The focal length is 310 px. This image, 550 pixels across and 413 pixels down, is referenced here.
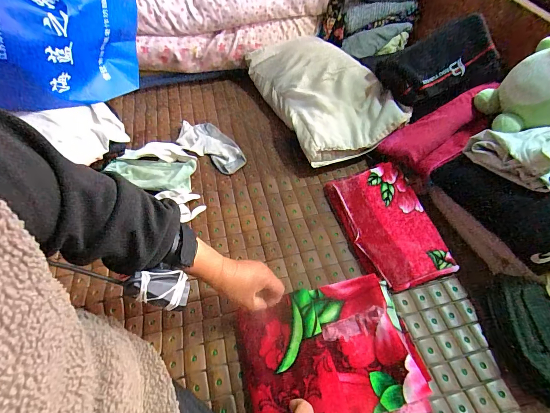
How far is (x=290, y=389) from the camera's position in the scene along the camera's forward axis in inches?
16.14

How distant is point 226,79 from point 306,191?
1.584ft

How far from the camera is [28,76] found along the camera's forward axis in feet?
1.740

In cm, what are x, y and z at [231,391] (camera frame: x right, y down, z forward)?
(-6.1, 25.8, 43.0)

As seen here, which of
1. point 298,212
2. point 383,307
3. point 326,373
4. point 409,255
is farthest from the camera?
point 298,212

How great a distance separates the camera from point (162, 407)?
12.84 inches

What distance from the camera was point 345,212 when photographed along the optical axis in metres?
0.587

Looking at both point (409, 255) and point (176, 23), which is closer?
point (409, 255)

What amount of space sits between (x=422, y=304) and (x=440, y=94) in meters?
0.427

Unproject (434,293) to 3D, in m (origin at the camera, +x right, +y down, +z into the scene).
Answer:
(0.269, 0.147, 0.519)

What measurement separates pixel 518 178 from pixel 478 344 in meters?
0.261

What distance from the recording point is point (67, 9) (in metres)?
0.531

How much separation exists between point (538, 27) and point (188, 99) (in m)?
0.860

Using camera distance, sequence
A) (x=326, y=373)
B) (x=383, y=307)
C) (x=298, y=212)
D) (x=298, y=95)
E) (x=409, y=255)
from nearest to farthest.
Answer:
1. (x=326, y=373)
2. (x=383, y=307)
3. (x=409, y=255)
4. (x=298, y=212)
5. (x=298, y=95)

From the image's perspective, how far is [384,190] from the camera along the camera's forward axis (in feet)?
1.990

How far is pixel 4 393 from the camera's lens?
147 mm

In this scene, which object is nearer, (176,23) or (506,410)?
(506,410)

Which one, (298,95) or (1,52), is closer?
(1,52)

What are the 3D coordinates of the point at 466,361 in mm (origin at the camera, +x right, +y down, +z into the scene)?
(283, 230, 456)

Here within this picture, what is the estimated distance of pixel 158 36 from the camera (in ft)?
2.507

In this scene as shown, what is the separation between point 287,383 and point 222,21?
80.9cm

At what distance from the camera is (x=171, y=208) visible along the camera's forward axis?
36.5 cm

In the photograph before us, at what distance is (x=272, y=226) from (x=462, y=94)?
0.460 meters
